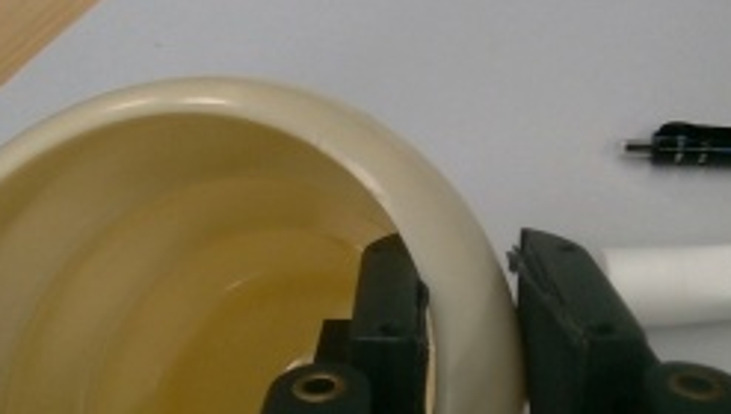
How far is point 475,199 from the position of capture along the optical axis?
229 millimetres

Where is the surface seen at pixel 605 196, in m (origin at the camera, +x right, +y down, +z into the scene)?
(0.084, -0.004, 0.220)

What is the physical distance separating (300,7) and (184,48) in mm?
54

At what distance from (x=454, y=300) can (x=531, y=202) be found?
14.7 centimetres

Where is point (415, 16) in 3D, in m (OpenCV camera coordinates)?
(0.022, -0.081, 0.278)

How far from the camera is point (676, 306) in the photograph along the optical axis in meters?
0.180

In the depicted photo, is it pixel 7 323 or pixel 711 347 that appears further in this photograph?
pixel 711 347

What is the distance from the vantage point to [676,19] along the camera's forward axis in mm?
251

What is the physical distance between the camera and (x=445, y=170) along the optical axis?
238 mm

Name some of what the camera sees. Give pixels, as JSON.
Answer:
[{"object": "cream-coloured glazed ceramic cup", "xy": [143, 338]}]

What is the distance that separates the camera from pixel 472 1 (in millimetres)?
277

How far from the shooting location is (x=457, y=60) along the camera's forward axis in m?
0.262

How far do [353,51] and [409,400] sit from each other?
22.3 cm

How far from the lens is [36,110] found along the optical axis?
0.960ft

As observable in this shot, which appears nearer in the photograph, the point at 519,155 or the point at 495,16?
the point at 519,155

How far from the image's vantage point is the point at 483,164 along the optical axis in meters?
0.236

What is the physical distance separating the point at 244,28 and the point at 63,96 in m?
0.085

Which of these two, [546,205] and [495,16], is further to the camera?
[495,16]
